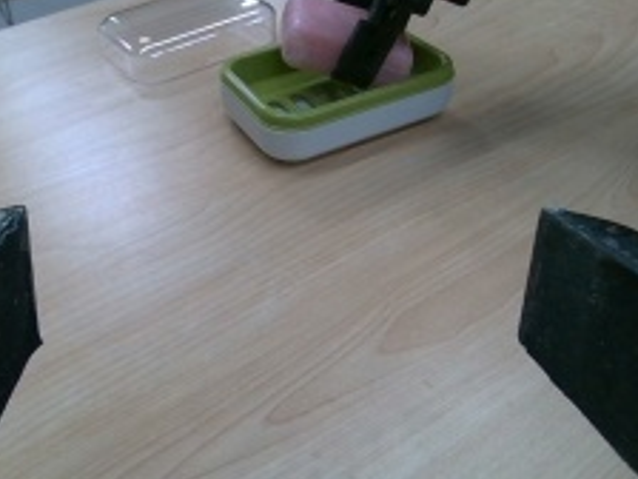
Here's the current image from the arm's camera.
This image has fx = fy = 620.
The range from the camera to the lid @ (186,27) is 48 cm.
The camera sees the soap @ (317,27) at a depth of 36 cm.
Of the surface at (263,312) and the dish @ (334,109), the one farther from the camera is the dish @ (334,109).
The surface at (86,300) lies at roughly 29 cm from the camera.
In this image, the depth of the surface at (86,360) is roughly 27 cm.
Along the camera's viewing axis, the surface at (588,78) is 45 cm out.
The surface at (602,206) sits 35 cm from the camera.
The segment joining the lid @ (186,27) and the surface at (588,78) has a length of 29 cm.
